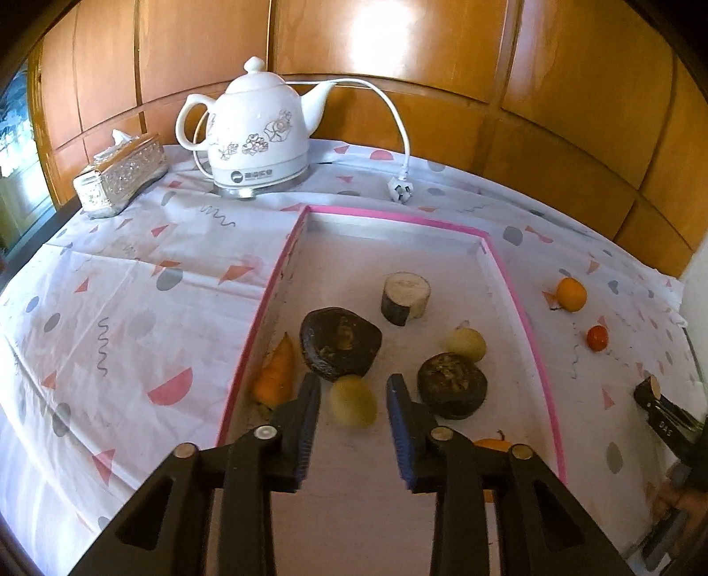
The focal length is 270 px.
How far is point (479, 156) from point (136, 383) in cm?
53.7

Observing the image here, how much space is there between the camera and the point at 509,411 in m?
0.15

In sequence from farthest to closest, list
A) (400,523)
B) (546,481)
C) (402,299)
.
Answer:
(402,299) → (400,523) → (546,481)

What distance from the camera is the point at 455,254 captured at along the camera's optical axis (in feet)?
0.85

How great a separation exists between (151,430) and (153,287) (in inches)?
5.44

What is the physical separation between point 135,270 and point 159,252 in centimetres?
3.4

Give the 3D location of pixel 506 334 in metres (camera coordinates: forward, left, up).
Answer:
(0.194, -0.125, -0.021)

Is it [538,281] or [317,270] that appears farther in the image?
[538,281]

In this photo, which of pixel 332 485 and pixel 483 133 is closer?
pixel 332 485

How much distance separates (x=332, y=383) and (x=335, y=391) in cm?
2.2

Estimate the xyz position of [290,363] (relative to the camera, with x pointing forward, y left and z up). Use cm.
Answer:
(15.5, 3.6, -3.2)

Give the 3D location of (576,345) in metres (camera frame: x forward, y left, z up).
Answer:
(0.206, -0.231, -0.039)

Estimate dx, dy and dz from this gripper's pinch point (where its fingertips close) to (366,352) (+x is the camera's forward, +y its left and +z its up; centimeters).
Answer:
(2.3, -0.9, 1.0)

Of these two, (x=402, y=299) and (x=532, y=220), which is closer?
(x=402, y=299)

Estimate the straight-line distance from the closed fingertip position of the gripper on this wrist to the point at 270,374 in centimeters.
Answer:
4.6

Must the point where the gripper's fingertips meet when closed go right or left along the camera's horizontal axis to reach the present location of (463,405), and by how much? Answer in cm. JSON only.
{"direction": "right", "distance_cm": 6.3}

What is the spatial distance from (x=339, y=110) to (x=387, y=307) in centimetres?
37.8

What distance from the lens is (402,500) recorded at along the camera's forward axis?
0.12 metres

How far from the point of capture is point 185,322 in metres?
0.18

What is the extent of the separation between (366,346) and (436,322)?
73mm

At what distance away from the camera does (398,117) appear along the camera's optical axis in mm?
275

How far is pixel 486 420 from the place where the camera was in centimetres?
14.9

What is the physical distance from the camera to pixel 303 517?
107 mm

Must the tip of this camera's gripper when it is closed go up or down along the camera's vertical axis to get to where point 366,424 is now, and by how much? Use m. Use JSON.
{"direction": "down", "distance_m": 0.027}

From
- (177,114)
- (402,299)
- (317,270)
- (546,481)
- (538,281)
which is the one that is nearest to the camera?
(546,481)

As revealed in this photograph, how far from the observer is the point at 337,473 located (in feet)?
0.41

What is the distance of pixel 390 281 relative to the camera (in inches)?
7.51
